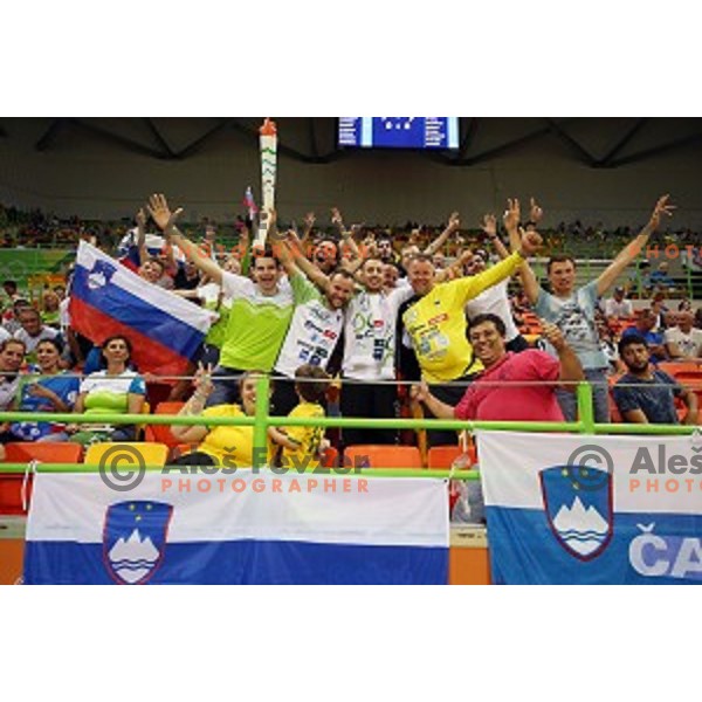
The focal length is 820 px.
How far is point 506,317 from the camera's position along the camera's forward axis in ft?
19.4

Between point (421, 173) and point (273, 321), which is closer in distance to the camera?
point (273, 321)

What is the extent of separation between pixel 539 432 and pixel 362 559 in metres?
1.22

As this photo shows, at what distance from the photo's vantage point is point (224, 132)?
25703mm

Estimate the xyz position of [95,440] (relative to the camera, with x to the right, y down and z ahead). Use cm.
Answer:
(-159, 56, 508)

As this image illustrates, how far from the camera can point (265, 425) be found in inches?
175

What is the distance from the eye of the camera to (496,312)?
19.1 feet

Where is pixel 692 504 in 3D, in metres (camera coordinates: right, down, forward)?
(1.82, 0.82, 4.36)

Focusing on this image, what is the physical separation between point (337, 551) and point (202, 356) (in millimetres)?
2707

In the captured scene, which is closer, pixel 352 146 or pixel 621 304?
pixel 621 304

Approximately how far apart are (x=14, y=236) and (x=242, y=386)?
1952 centimetres

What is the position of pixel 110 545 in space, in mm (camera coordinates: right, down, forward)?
(-1268, 1028, 4312)

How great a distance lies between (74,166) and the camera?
25.7 metres

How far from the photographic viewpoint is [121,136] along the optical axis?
2567 cm

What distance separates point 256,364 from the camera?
18.2ft

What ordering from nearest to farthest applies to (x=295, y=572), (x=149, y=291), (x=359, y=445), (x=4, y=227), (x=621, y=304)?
(x=295, y=572) < (x=359, y=445) < (x=149, y=291) < (x=621, y=304) < (x=4, y=227)

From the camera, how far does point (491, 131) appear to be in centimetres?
2575

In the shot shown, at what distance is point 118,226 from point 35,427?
20.6 m

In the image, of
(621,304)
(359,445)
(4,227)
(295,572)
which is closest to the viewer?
(295,572)

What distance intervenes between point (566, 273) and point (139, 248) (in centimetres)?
410

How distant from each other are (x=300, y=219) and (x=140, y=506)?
22.2 m

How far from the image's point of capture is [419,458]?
496cm

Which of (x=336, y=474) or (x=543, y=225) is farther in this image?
(x=543, y=225)
